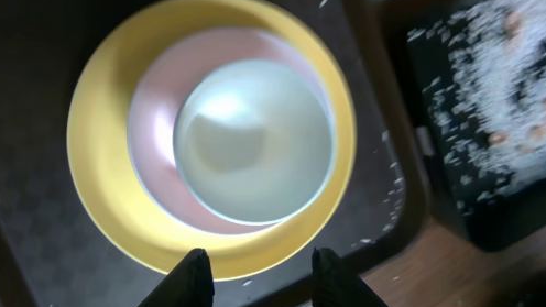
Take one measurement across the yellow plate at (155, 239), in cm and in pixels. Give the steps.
True size ≈ 18.6 cm
Edges: (70, 114), (353, 154)
Size in the image = sqrt((353 - 70)^2 + (154 - 114)^2) = 286 px
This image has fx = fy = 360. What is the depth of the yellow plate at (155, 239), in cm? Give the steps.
Depth = focal length * true size / size in the image = 360 * 18.6 / 286 = 23.4 cm
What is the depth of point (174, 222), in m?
0.242
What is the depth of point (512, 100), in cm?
30.7
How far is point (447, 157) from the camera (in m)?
0.292
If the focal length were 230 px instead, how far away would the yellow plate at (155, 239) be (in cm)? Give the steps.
Depth = focal length * true size / size in the image = 230 * 18.6 / 286 = 15.0 cm
